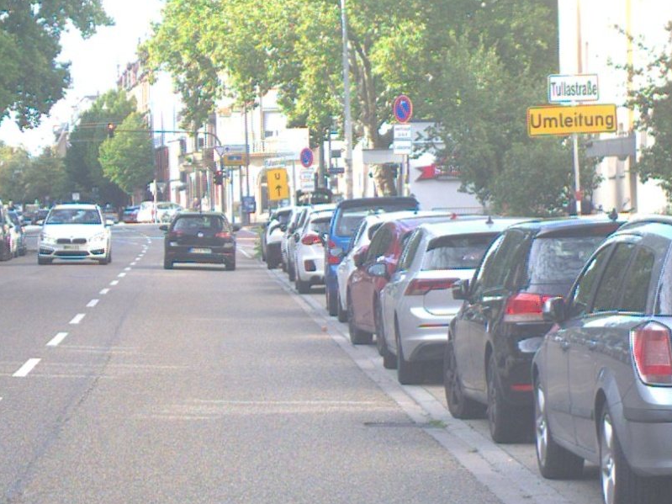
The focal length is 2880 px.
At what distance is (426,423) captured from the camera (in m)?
21.6

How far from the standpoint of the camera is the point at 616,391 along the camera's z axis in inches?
520

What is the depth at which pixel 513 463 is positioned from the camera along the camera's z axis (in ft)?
59.1

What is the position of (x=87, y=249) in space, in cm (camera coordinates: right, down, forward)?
(-635, -6, 7351)

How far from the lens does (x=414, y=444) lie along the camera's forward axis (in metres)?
19.6

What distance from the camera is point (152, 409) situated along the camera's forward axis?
22.6 metres

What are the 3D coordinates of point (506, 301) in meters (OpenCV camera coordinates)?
(1.23, 0.36, 20.94)

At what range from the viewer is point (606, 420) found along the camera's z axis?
47.9 ft

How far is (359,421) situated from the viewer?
21.8 meters

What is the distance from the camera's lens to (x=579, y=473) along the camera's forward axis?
53.7 feet

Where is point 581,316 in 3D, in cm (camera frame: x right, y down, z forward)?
(134, 35, 1585)

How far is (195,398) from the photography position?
2430 centimetres
